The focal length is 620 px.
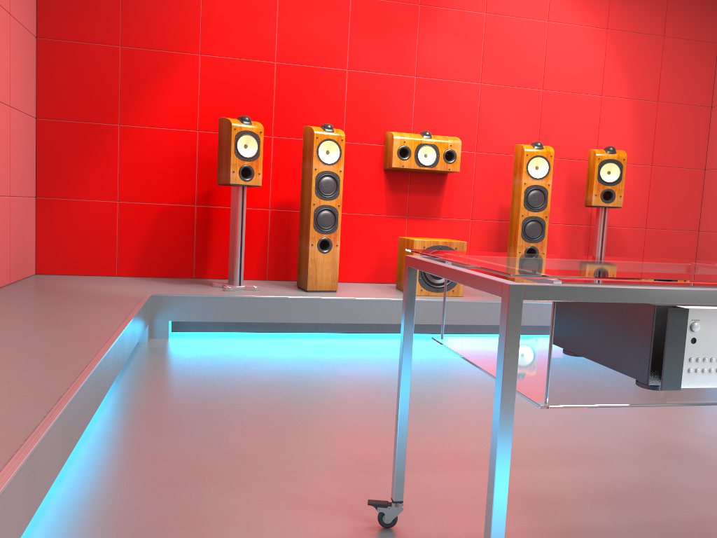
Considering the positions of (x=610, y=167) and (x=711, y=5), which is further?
(x=711, y=5)

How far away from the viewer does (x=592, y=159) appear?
14.4 feet

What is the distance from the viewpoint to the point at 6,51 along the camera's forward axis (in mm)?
3384

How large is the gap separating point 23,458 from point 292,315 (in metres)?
2.43

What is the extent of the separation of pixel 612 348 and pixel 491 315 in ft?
9.00

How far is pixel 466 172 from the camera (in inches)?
182

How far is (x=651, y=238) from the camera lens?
16.4ft

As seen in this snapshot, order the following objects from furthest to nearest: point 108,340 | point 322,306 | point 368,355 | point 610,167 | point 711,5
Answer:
point 711,5 > point 610,167 > point 322,306 > point 368,355 > point 108,340

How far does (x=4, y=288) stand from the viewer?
3404 millimetres

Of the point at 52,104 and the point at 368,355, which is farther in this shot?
the point at 52,104

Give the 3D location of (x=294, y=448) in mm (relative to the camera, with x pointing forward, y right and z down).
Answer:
(2004, -207, 580)

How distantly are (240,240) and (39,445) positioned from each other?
8.42ft

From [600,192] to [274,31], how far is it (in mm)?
2485

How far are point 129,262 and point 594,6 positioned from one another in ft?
12.7

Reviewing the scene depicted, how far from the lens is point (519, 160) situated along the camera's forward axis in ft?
14.0

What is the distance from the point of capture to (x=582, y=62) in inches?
186

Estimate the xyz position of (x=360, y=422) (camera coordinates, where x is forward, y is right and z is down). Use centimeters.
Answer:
(229, 1, 56)

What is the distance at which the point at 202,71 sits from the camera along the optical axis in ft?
13.6

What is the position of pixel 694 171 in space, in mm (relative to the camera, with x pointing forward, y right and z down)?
(5031, 2720, -786)

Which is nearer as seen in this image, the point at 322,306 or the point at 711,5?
the point at 322,306

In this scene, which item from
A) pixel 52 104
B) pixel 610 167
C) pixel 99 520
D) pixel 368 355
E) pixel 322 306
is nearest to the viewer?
pixel 99 520

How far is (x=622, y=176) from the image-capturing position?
4.25m

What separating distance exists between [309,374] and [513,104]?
2.80 m
